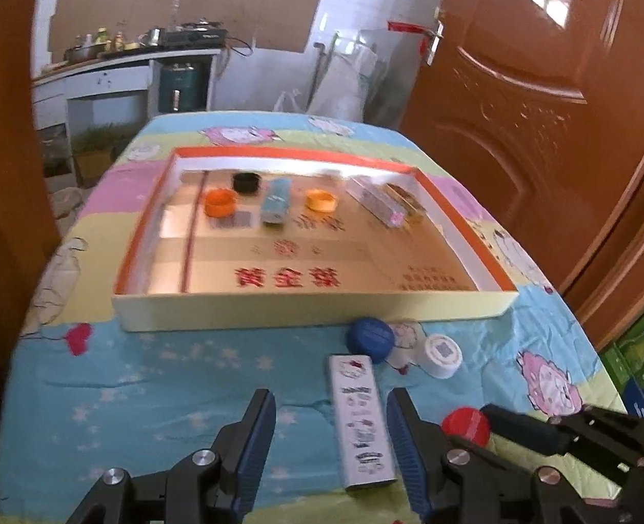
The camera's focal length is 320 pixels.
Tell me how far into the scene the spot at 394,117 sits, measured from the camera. approx. 1501 millimetres
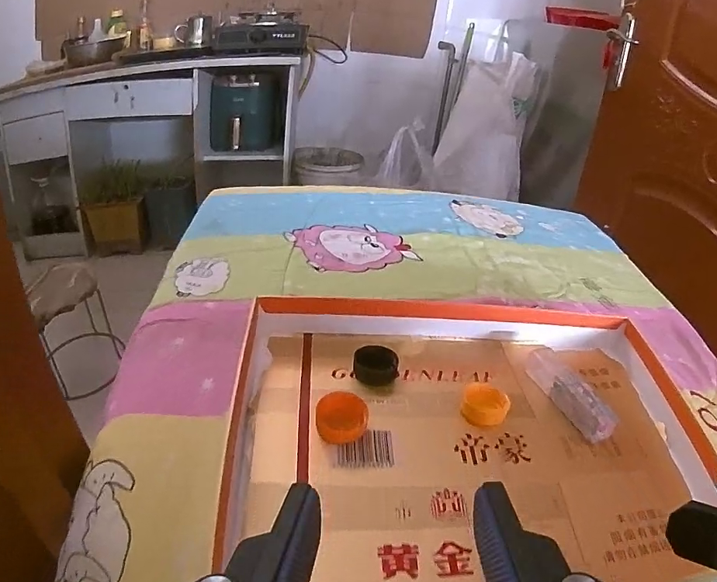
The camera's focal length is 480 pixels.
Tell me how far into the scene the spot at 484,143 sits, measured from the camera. approx. 1409 millimetres
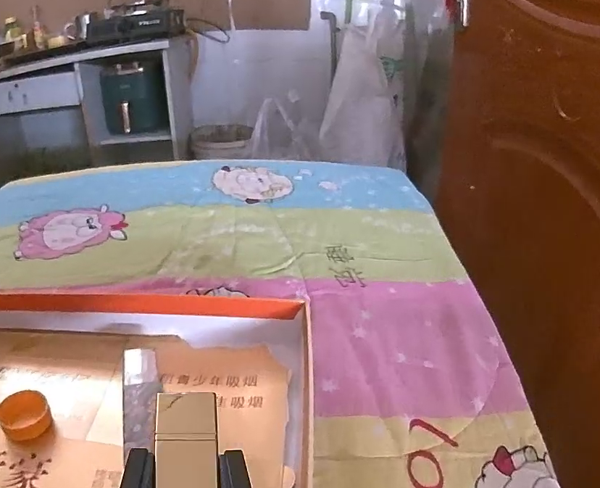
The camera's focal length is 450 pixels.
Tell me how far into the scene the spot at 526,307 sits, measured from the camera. approx. 649 millimetres
